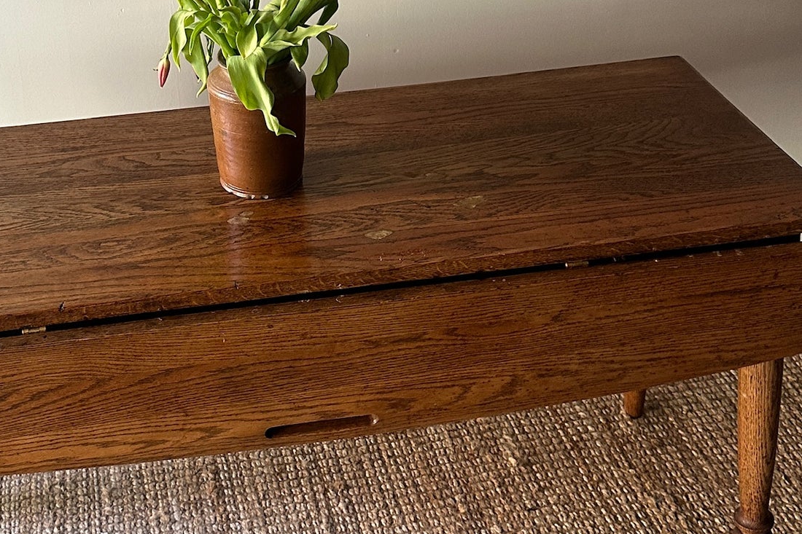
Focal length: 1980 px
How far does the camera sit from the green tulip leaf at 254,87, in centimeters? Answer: 268.8 centimeters
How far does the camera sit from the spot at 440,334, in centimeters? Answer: 268.0 centimeters
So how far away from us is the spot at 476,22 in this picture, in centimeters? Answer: 339.2 centimeters
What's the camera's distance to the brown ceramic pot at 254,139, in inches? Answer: 109.6 inches
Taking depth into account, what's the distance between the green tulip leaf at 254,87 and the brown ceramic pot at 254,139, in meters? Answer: 0.119 meters
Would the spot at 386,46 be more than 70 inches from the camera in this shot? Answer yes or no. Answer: yes
